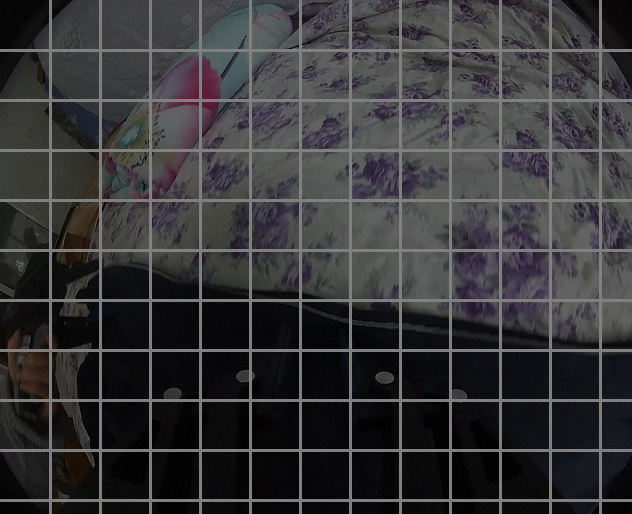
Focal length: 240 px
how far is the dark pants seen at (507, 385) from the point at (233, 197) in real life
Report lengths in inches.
9.2 in

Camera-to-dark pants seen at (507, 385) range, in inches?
2.8 in

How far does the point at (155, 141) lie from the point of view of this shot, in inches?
8.3 in

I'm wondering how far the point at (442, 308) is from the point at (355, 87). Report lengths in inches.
8.9 in

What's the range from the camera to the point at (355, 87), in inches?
7.8 in

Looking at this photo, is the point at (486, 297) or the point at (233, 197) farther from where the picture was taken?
the point at (233, 197)

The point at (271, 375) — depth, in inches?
3.1 in

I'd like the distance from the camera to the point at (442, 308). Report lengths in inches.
4.0 in

